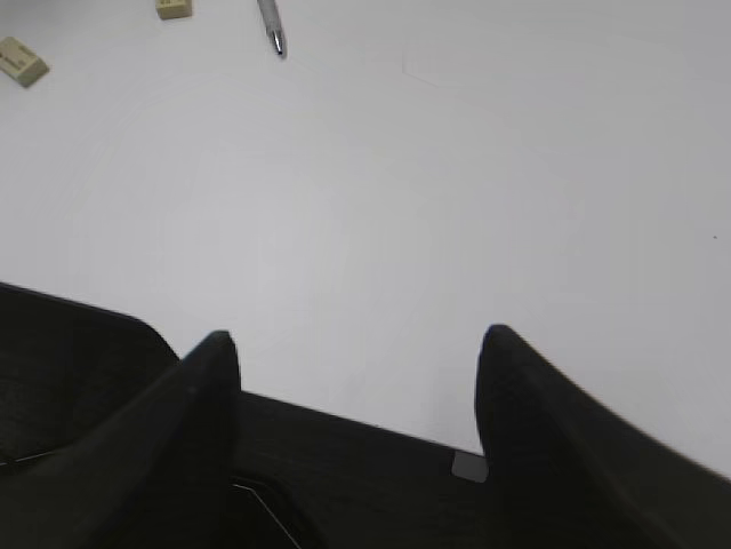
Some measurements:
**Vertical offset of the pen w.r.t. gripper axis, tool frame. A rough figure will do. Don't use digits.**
Four centimetres up

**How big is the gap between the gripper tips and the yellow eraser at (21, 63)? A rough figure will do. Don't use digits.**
Thirty-seven centimetres

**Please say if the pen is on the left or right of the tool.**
Left

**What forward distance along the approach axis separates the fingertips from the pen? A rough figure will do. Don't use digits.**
Thirty-one centimetres

